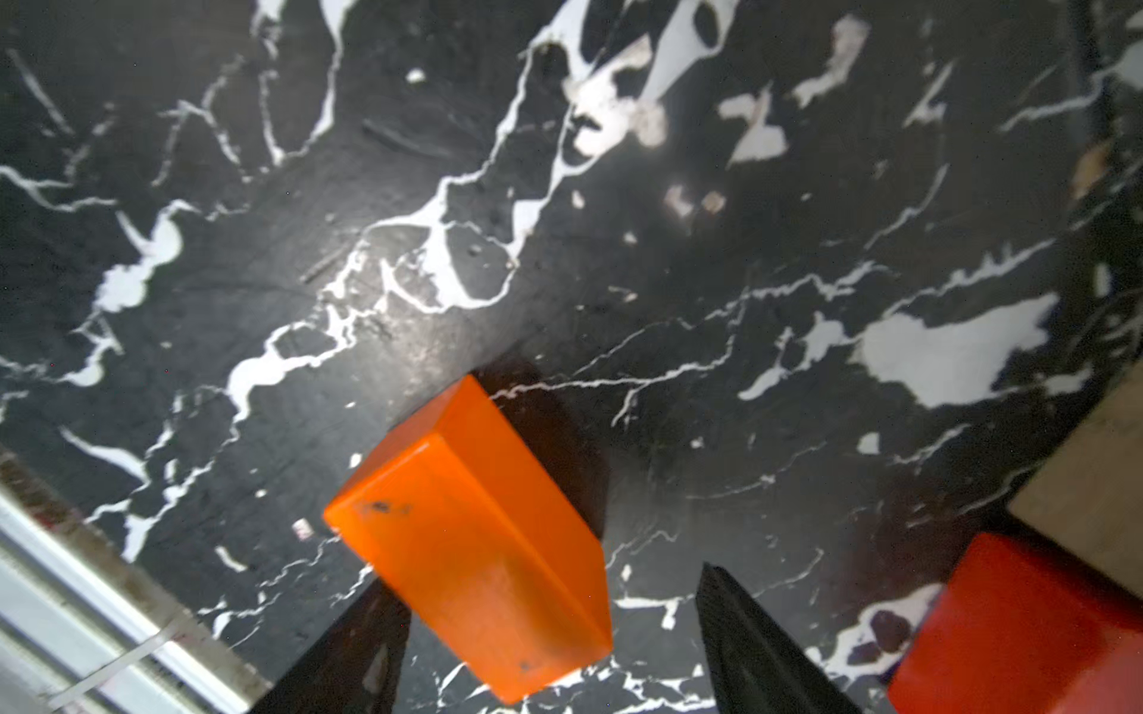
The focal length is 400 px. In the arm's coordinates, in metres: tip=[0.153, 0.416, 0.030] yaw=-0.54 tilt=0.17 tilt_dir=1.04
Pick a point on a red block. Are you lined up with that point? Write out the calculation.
Red block: at (1030, 641)
Where the gripper would land: (578, 593)
Error right in the image ≈ 0.108 m
Error up in the image ≈ -0.010 m
Image right, in the arm's axes = (cos(yaw), sin(yaw)) = (cos(-0.54), sin(-0.54)) = (0.858, -0.514)
Image up, in the arm's axes = (-sin(yaw), cos(yaw)) = (0.514, 0.858)
Move = error right * image right + error up * image up = 0.108 * (0.858, -0.514) + (-0.010) * (0.514, 0.858) = (0.088, -0.064) m
Target = tip + move = (0.153, 0.416) + (0.088, -0.064) = (0.241, 0.352) m
Distance to move = sqrt(0.088^2 + (-0.064)^2) = 0.109 m
Lined up (within 0.02 m)? 0.109 >= 0.02, so no
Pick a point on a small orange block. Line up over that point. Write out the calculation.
Small orange block: at (450, 509)
Where the gripper would land: (578, 593)
Error right in the image ≈ -0.024 m
Error up in the image ≈ 0.032 m
Image right, in the arm's axes = (cos(yaw), sin(yaw)) = (cos(-0.54), sin(-0.54)) = (0.858, -0.514)
Image up, in the arm's axes = (-sin(yaw), cos(yaw)) = (0.514, 0.858)
Move = error right * image right + error up * image up = -0.024 * (0.858, -0.514) + 0.032 * (0.514, 0.858) = (-0.004, 0.040) m
Target = tip + move = (0.153, 0.416) + (-0.004, 0.040) = (0.149, 0.456) m
Distance to move = sqrt((-0.004)^2 + 0.040^2) = 0.040 m
Lined up already (within 0.02 m)? 0.040 >= 0.02, so no
